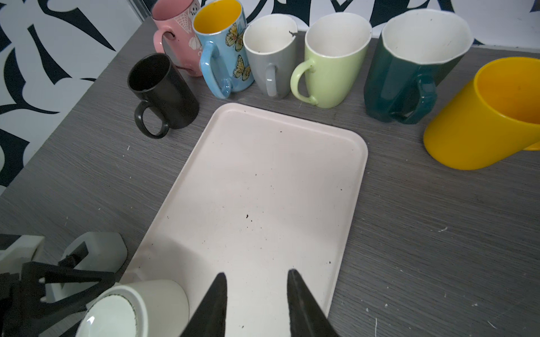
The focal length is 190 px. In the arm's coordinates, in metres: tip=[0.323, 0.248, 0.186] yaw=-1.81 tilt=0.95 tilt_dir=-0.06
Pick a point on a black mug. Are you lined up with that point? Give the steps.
Black mug: at (177, 106)
Going straight down, the gripper lands at: (291, 274)
Offset right in the image ≈ -0.180 m
Offset up in the image ≈ 0.246 m
Image right, in the arm's axes = (cos(yaw), sin(yaw)) = (cos(-1.81), sin(-1.81)) = (-0.237, -0.972)
Image up, in the arm's axes = (-sin(yaw), cos(yaw)) = (0.972, -0.237)
Move = offset right · image right + offset up · image up = -0.180 · (-0.237, -0.972) + 0.246 · (0.972, -0.237) = (0.282, 0.117) m
Target = tip + move = (0.323, 0.248) + (0.282, 0.117) = (0.605, 0.365) m
Distance to move = √(0.282² + 0.117²) = 0.305 m
Lined up (within 0.02 m)? 0.305 ≥ 0.02, so no
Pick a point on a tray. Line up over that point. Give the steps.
Tray: at (254, 216)
Going straight down, the gripper lands at: (291, 274)
Offset right in the image ≈ -0.051 m
Offset up in the image ≈ 0.070 m
Image right, in the arm's axes = (cos(yaw), sin(yaw)) = (cos(-1.81), sin(-1.81)) = (-0.237, -0.972)
Image up, in the arm's axes = (-sin(yaw), cos(yaw)) = (0.972, -0.237)
Move = offset right · image right + offset up · image up = -0.051 · (-0.237, -0.972) + 0.070 · (0.972, -0.237) = (0.080, 0.033) m
Target = tip + move = (0.323, 0.248) + (0.080, 0.033) = (0.403, 0.281) m
Distance to move = √(0.080² + 0.033²) = 0.087 m
Lined up before the move (within 0.02 m)? 0.087 ≥ 0.02, so no
